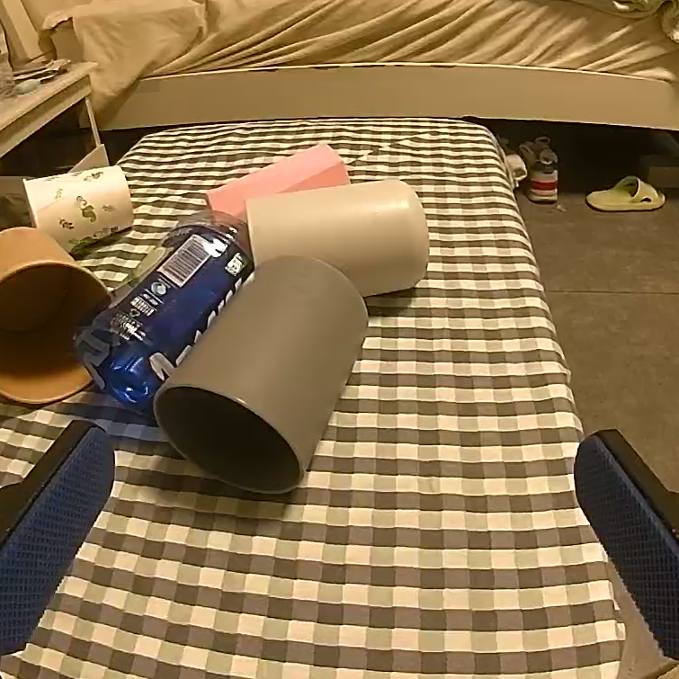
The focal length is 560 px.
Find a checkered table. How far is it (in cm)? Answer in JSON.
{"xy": [348, 564], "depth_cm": 20.6}
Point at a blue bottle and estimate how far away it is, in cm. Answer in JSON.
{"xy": [168, 308], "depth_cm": 25.6}
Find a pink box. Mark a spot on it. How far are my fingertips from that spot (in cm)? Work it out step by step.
Where the fingertips would meet: pixel (351, 419), depth ≈ 12.9 cm
Pink box: pixel (281, 177), depth ≈ 37.5 cm
Forward = object depth - fingertip depth = 37.5 - 12.9 = 24.6 cm
Right of the fingertips ≈ -4.6 cm
Down from the fingertips ≈ -9.8 cm
Total distance = √(forward² + right² + down²) = √(24.6² + (-4.6)² + (-9.8)²) = 26.9 cm
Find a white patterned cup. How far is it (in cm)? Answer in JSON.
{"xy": [78, 200], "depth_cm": 38.2}
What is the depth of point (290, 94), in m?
1.317
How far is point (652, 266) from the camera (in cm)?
119.6
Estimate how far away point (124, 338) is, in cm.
23.8
